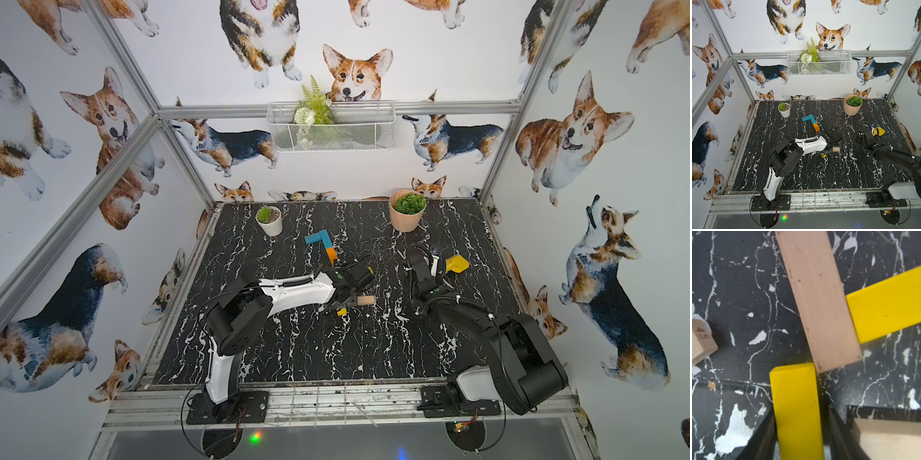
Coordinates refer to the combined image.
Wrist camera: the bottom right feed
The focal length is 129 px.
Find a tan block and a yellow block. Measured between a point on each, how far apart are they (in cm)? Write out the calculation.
Tan block: pixel (819, 300), depth ≈ 7.4 cm
Yellow block: pixel (797, 399), depth ≈ 7.8 cm
Gap across the image ≈ 5.7 cm
Depth gap = 7.8 − 7.4 = 0.4 cm
Distance = √(gap across the image² + depth gap²) = √(5.7² + 0.4²) = 5.7 cm
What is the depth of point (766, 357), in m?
0.10
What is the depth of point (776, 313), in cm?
9.3
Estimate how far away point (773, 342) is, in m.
0.10
